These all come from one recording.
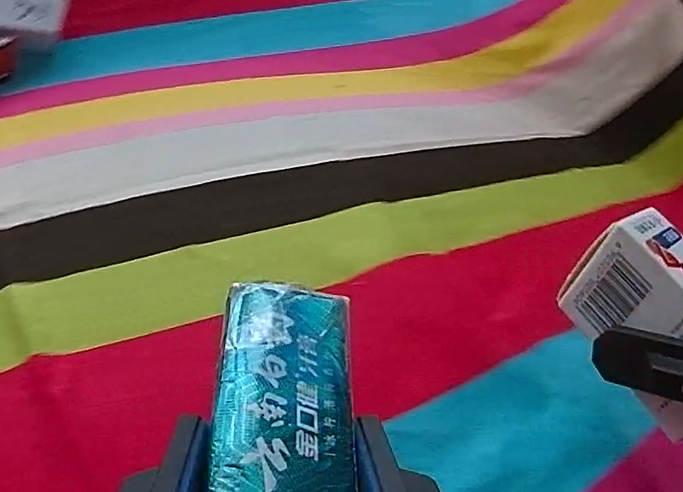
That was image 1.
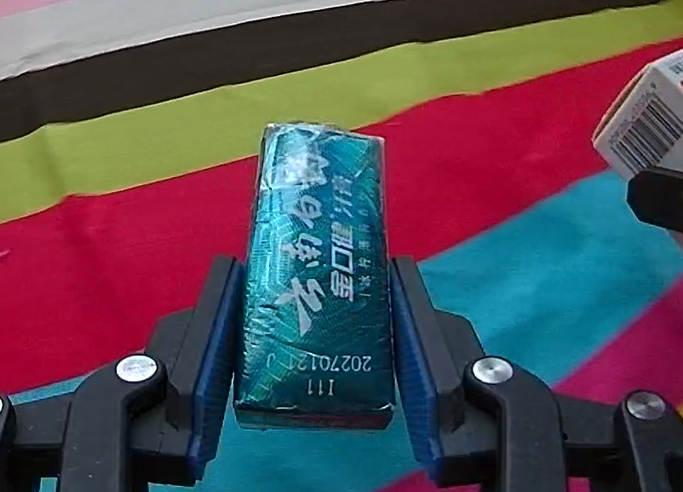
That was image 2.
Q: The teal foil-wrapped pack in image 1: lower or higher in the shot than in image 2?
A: Lower
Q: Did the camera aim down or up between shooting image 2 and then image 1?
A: Up
